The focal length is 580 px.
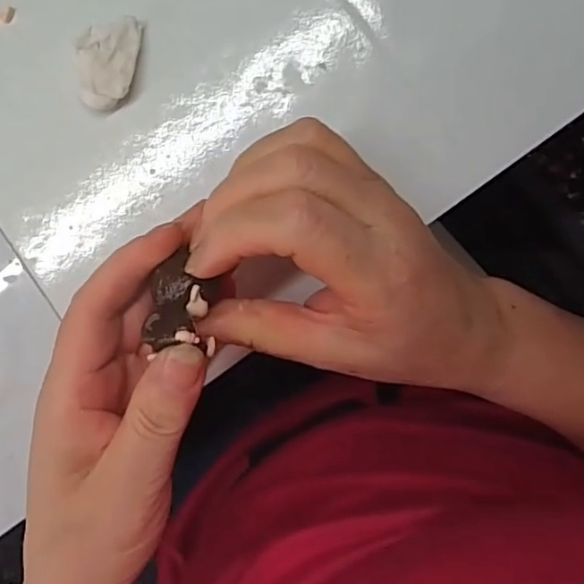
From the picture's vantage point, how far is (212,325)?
217 mm

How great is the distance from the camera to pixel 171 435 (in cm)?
20.7

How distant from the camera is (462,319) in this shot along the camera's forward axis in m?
0.234

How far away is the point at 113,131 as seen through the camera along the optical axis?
0.260 meters

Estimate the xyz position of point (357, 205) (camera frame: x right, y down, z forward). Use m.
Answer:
(0.020, -0.031, 0.202)

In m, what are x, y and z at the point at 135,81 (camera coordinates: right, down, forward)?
(-0.075, -0.101, 0.258)

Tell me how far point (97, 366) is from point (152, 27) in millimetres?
160

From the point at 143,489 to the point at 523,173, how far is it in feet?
2.236

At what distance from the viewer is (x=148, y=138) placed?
0.265 meters

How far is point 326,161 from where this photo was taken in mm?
201

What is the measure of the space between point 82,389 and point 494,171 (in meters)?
0.194

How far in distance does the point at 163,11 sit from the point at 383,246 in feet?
0.520

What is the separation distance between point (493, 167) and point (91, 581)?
0.229 m

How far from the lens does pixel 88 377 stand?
20.7 cm

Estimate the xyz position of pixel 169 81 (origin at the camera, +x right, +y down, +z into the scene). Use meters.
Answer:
(-0.059, -0.101, 0.261)

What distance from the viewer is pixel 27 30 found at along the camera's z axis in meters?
0.252

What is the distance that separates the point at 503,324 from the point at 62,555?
0.187 metres

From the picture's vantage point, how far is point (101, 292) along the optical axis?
0.206 meters
